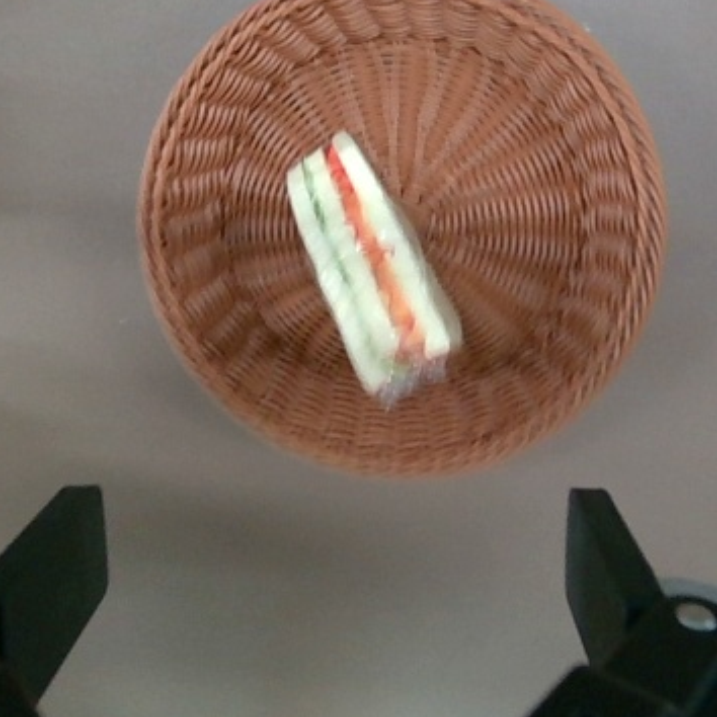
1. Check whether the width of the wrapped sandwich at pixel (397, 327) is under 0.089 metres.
Yes
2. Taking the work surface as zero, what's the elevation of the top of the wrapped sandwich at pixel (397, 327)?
0.130 metres
